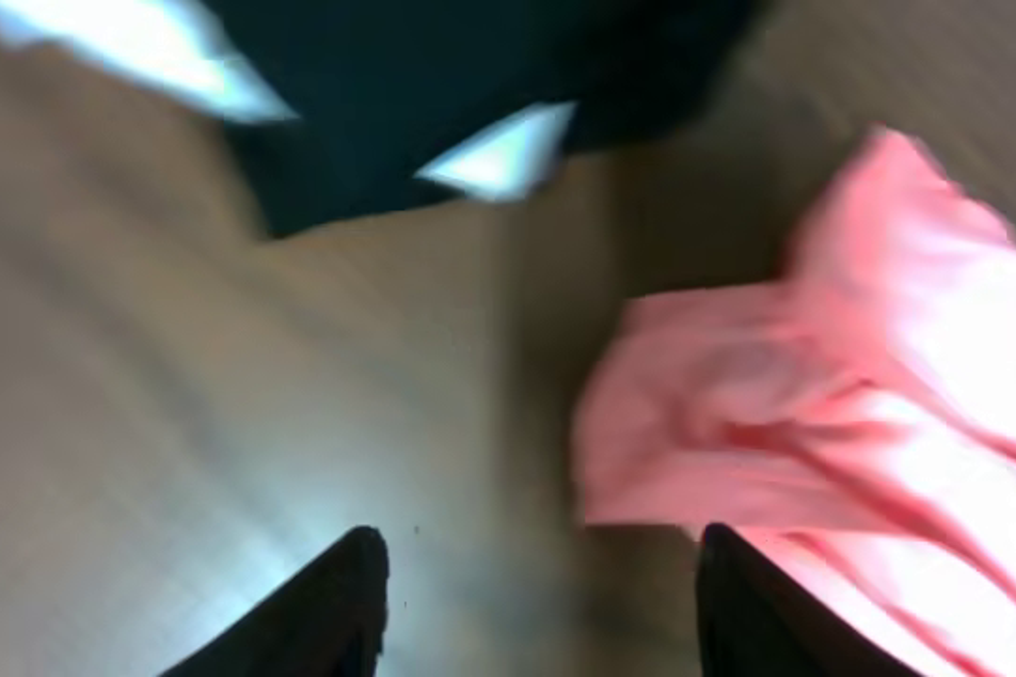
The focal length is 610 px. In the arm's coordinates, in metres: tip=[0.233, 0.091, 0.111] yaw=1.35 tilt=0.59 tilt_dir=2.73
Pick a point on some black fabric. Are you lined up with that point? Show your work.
Black fabric: pixel (589, 49)
Where the gripper would land: (483, 475)
Gap right in the image ≈ 0.024 m
Gap up in the image ≈ 0.122 m
Image right, in the arm's axes = (cos(yaw), sin(yaw)) = (cos(1.35), sin(1.35)) = (0.219, 0.976)
Image up, in the arm's axes = (-sin(yaw), cos(yaw)) = (-0.976, 0.219)
Move = gap right × image right + gap up × image up = 0.024 × (0.219, 0.976) + 0.122 × (-0.976, 0.219) = (-0.114, 0.050) m
New position = tip + move = (0.233, 0.091) + (-0.114, 0.050) = (0.119, 0.141) m
Distance to move = √((-0.114)² + 0.050²) = 0.124 m
Lined up (within 0.02 m)? 0.124 ≥ 0.02, so no
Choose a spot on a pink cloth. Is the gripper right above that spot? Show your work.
Pink cloth: pixel (866, 407)
Where the gripper would land: (483, 475)
Gap right in the image ≈ 0.138 m
Gap up in the image ≈ 0.026 m
Image right, in the arm's axes = (cos(yaw), sin(yaw)) = (cos(1.35), sin(1.35)) = (0.219, 0.976)
Image up, in the arm's axes = (-sin(yaw), cos(yaw)) = (-0.976, 0.219)
Move = gap right × image right + gap up × image up = 0.138 × (0.219, 0.976) + 0.026 × (-0.976, 0.219) = (0.005, 0.140) m
New position = tip + move = (0.233, 0.091) + (0.005, 0.140) = (0.238, 0.231) m
Distance to move = √(0.005² + 0.140²) = 0.140 m
Lined up (within 0.02 m)? 0.140 ≥ 0.02, so no
